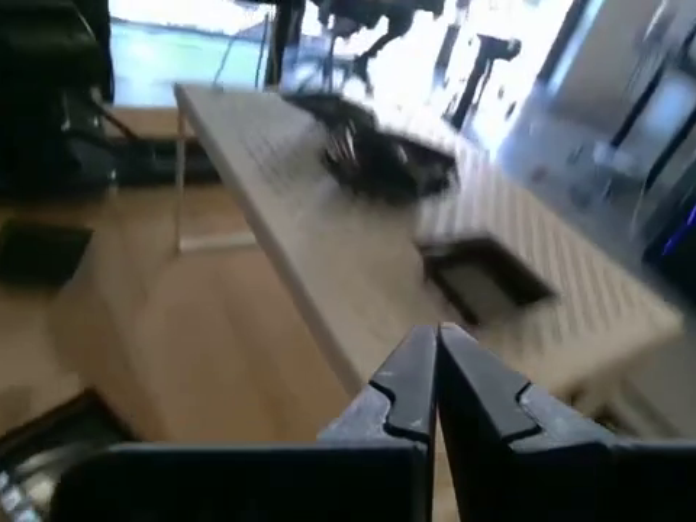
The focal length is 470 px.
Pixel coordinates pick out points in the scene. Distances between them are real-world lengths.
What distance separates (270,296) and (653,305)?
0.992 feet

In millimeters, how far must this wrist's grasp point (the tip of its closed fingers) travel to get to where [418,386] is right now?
37

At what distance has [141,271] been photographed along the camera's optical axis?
0.415 m

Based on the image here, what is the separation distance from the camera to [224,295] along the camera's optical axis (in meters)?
0.417

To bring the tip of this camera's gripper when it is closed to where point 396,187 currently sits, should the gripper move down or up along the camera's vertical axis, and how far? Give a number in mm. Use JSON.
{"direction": "up", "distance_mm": 64}

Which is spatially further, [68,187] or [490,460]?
[68,187]

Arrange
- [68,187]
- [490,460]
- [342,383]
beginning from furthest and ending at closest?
[68,187] > [342,383] > [490,460]

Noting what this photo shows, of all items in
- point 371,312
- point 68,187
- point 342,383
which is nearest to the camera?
point 342,383

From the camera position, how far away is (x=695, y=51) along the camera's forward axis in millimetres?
2604

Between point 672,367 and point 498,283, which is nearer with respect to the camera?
point 498,283

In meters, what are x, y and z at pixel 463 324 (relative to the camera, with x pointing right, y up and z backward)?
(0.056, -0.031, -0.224)

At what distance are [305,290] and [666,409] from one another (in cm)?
201.7

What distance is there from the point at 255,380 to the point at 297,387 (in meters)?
0.032

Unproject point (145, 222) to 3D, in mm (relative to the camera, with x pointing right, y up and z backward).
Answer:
(-191, 37, -466)

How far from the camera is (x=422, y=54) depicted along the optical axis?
3.748 meters

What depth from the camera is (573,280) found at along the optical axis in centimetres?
28.1

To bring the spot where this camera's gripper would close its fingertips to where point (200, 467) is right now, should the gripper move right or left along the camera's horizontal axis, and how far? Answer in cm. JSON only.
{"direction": "left", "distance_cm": 3.2}

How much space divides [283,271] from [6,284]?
0.261m

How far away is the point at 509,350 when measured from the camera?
0.721ft

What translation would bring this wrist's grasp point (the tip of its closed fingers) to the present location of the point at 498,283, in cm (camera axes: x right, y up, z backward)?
(6.0, 0.6, -14.0)

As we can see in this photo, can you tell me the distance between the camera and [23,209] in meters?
0.438

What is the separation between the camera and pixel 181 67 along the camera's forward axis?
2.735m

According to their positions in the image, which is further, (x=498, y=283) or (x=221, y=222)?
(x=221, y=222)

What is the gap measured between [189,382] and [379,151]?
21.0 cm

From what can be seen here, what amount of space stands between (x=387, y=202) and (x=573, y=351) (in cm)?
13.9

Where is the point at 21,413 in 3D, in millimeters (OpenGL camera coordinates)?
(-197, -93, -302)

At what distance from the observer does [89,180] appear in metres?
0.459
